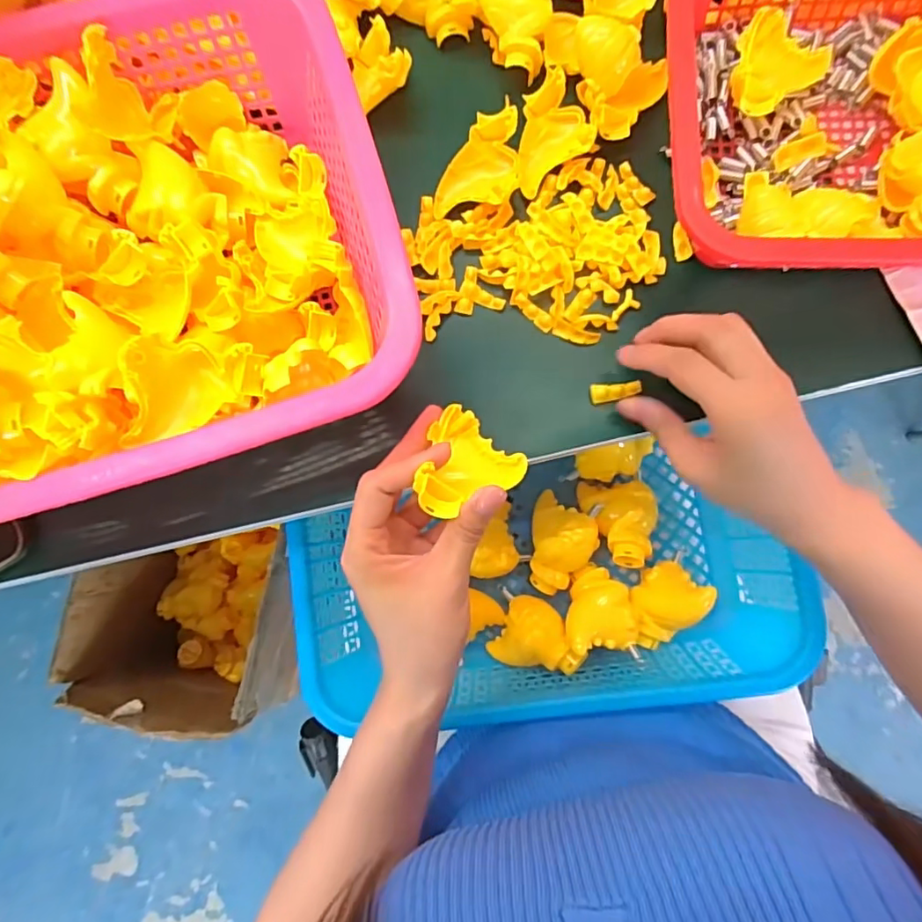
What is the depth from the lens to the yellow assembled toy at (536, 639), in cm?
43.0
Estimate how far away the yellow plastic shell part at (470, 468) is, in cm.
29.5
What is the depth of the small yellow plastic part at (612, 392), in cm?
34.2
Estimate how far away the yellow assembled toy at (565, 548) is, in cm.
43.7
